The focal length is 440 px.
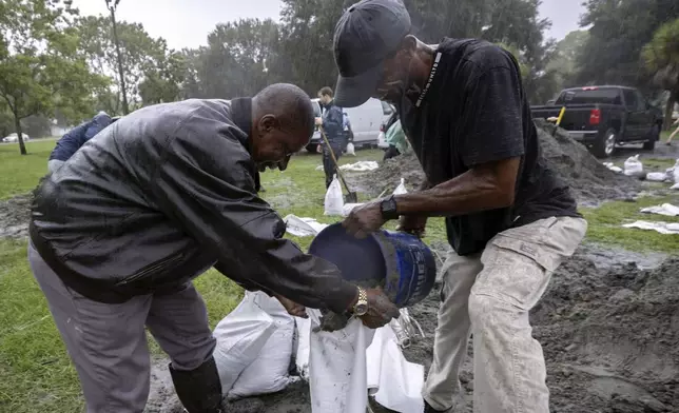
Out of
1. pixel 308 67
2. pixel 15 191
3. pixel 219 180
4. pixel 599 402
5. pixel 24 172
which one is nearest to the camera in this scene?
pixel 219 180

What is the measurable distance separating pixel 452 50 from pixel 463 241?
2.65 feet

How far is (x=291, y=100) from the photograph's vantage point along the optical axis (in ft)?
5.09

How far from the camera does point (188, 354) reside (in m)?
2.05

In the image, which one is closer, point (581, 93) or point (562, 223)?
point (562, 223)

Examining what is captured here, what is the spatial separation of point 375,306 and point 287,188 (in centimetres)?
725

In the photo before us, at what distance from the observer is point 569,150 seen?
366 inches

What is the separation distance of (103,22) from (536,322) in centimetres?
3977

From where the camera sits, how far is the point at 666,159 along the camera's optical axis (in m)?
11.9

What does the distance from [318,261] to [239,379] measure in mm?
1181

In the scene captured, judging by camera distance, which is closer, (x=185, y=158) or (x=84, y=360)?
(x=185, y=158)

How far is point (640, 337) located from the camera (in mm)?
2650

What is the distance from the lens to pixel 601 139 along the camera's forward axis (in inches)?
462

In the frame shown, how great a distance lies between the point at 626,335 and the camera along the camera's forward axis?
270 centimetres

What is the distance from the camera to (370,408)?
2250 millimetres

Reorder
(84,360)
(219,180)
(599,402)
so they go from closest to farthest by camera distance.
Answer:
(219,180), (84,360), (599,402)

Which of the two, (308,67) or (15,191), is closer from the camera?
(15,191)

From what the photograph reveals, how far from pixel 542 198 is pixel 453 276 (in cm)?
57

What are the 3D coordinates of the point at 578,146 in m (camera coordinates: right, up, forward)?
(5.14, 1.28, 9.55)

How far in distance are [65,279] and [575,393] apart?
241 centimetres

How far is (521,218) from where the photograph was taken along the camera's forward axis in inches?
68.7

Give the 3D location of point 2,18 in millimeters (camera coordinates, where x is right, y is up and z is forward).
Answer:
(-15345, 8573, 20234)

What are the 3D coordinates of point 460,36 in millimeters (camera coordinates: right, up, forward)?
(6055, 8541, 22281)
